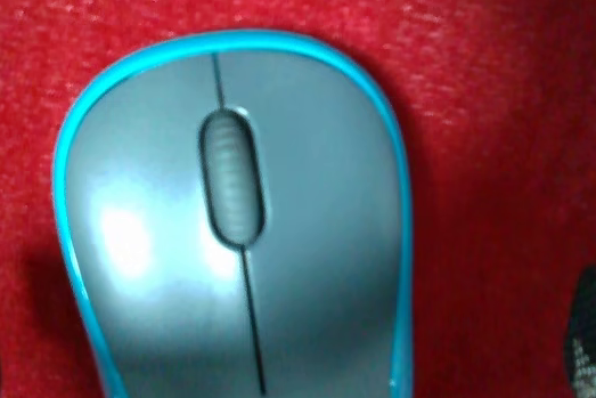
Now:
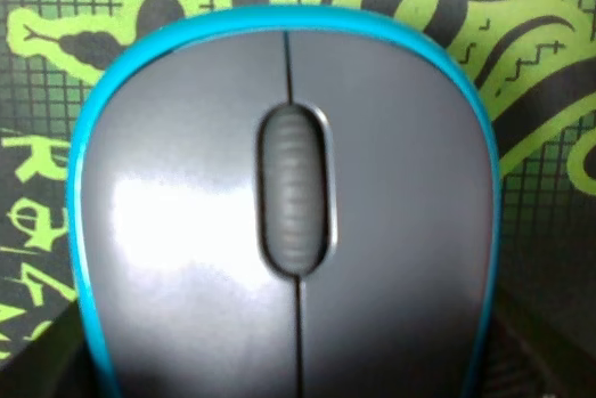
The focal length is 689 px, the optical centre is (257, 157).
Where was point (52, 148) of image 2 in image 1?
out of view
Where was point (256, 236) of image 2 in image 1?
moved
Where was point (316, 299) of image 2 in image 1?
moved
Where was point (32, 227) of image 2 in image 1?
out of view
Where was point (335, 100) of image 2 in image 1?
moved
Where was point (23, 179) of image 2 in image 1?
out of view
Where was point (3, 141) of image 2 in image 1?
out of view
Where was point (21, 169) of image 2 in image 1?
out of view
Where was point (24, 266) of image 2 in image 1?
out of view
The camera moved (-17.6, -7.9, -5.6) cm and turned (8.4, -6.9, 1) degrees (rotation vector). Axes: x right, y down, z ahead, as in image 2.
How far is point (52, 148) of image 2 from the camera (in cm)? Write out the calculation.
Same point in image 1: out of view, so can't triangulate
Depth ≈ 15.5 cm
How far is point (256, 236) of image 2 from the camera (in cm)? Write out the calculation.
Same point in image 1: it moved, so can't triangulate
Depth ≈ 8.1 cm
